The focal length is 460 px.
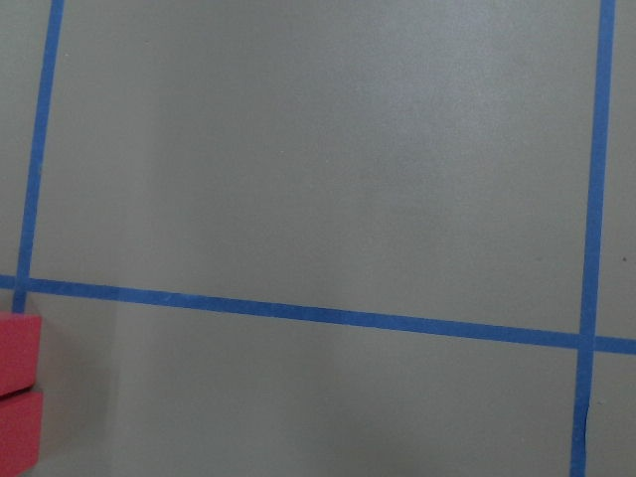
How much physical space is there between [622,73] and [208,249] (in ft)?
1.020

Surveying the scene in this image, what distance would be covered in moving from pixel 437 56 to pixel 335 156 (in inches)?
3.96

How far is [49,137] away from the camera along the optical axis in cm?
33.8

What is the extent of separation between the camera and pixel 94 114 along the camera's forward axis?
337 mm

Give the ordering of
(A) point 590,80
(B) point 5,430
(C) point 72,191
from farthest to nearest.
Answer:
(C) point 72,191, (A) point 590,80, (B) point 5,430

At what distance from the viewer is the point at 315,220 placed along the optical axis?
0.320 m

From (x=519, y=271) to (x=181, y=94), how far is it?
268mm

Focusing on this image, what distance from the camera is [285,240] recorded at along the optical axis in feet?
1.053

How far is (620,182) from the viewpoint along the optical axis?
0.307m

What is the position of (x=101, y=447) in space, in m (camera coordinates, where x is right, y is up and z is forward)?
(-0.152, -0.148, 0.320)

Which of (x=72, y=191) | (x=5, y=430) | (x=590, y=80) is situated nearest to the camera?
(x=5, y=430)

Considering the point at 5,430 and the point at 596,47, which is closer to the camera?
the point at 5,430

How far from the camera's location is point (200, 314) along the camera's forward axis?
322 millimetres

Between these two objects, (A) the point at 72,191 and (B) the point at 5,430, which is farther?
(A) the point at 72,191

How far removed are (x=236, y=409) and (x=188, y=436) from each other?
0.126 ft

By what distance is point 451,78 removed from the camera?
0.320 m

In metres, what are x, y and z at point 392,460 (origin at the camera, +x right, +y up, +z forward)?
(0.049, -0.150, 0.306)

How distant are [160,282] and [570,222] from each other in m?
0.285

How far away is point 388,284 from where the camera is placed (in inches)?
12.36

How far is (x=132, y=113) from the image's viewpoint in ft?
1.098

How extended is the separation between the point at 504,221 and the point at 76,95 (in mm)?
321

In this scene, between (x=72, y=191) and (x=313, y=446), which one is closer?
(x=313, y=446)

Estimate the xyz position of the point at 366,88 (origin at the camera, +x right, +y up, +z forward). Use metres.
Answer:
(0.034, 0.104, 0.324)
